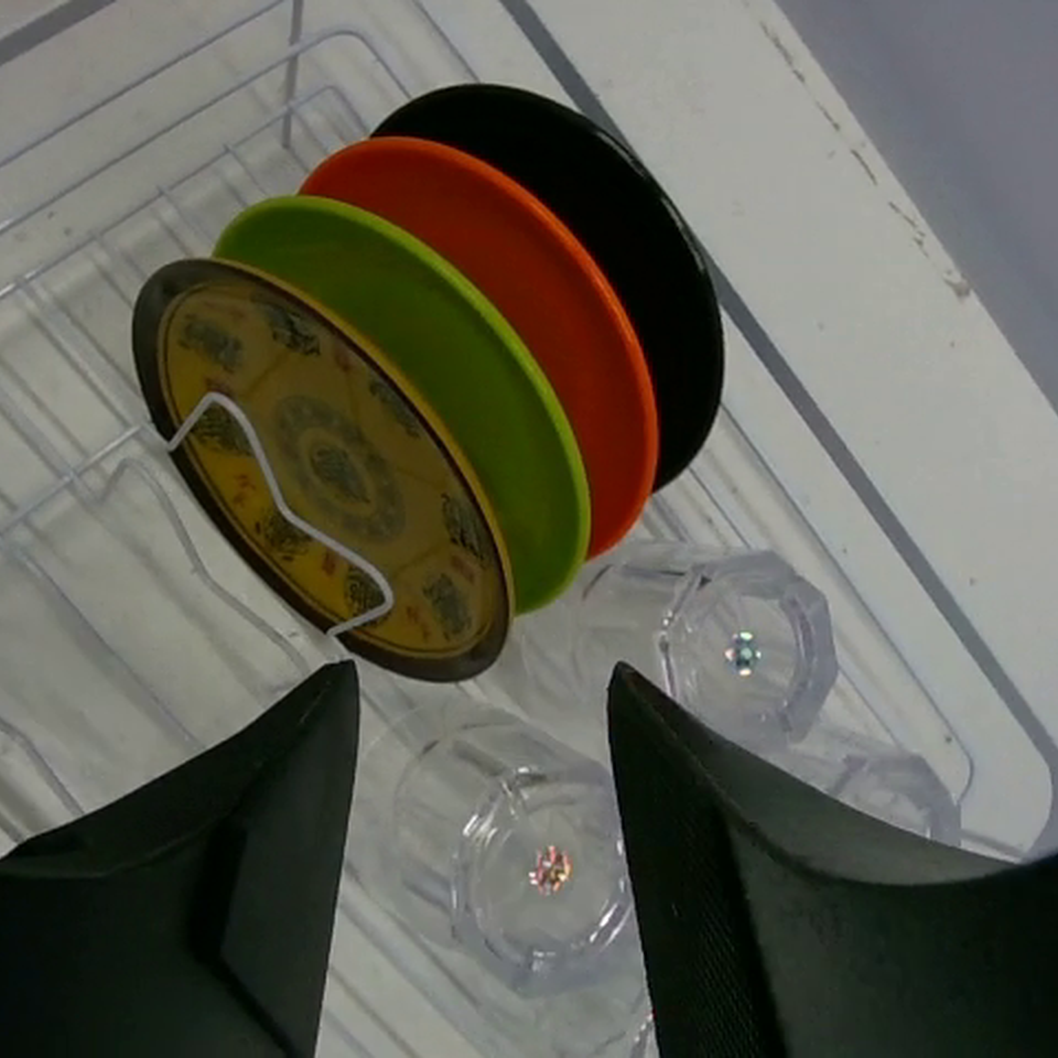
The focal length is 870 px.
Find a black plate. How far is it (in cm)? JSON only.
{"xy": [591, 181], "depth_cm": 23.3}
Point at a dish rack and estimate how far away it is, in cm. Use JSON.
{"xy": [14, 627], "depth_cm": 30.1}
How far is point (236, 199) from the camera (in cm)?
33.6
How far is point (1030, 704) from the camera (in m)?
0.468
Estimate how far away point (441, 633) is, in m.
0.279
